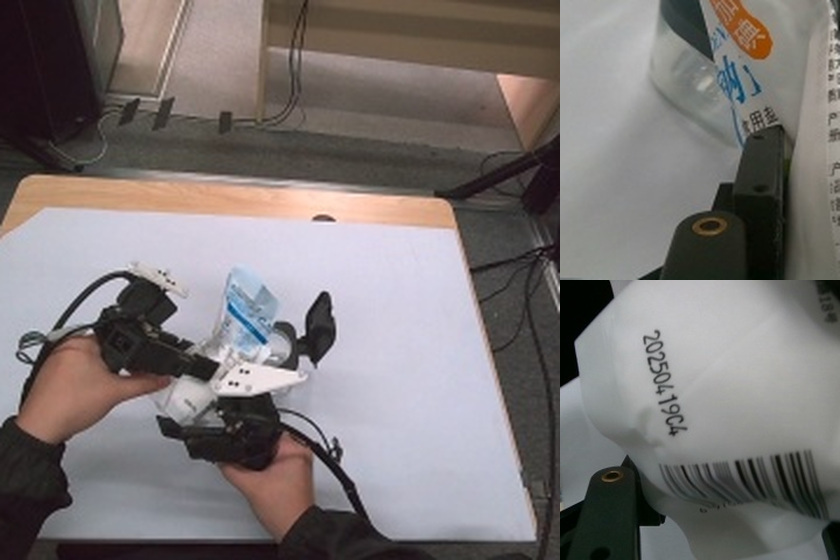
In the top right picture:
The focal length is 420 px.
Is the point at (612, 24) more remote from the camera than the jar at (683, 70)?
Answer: Yes.
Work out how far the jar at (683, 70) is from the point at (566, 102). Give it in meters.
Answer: 0.068
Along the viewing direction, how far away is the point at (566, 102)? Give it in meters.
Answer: 0.224
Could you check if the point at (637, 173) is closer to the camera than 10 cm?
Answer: No.
